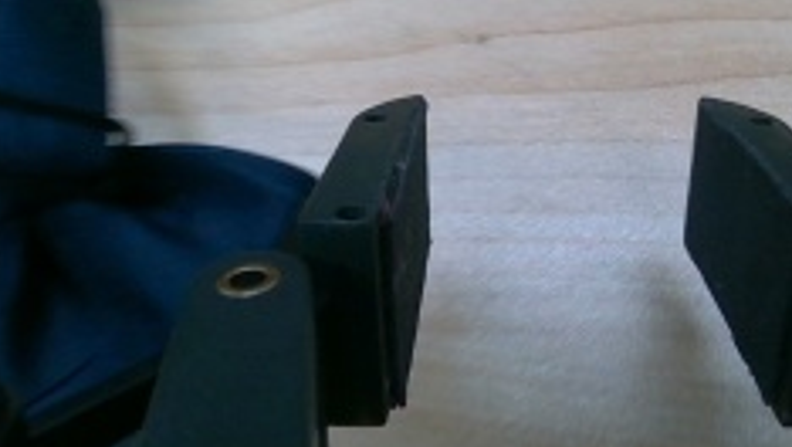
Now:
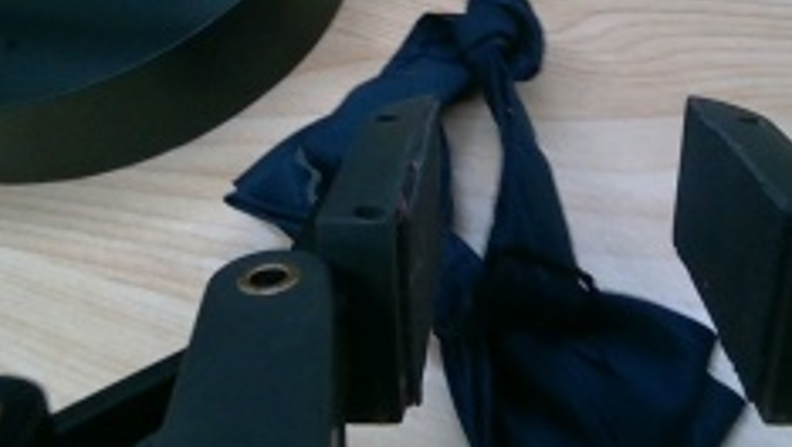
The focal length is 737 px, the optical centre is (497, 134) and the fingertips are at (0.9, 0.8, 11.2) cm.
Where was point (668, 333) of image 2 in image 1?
[241, 179]
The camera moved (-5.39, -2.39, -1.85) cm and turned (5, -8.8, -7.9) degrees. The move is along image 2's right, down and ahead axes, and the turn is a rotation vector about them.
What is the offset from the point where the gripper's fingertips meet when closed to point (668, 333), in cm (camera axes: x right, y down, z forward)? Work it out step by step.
Match in image 1: (241, 179)
Lens distortion: small
Without the rotation = (241, 179) rotated by (-5, 8.8, 7.9) degrees = (353, 214)
Parallax in x = 353 − 668 = -315 px
Pixels from centre = 353 − 497 = -144 px
Depth = (focal length × move right − pixels from centre × move ahead) / parallax = (737 × (-5.39) − (-144) × (-1.85)) / (-315) = (-3972.43 − 266.4) / (-315) = -4238.83 / (-315) = 13.5 cm
Right of the camera = (x − centre x) × depth / focal length = (668 − 497) × 13.5 / 737 = 3.1 cm
Down from the camera = (y − centre y) × depth / focal length = (333 − 134) × 13.5 / 737 = 3.6 cm
From the fingertips = (right, down, depth) − fingertips = (3.1, 3.6, 13.5) − (0.9, 0.8, 11.2) = (2.2, 2.8, 2.3) cm
If I closed now, would that point be between the fingertips? no
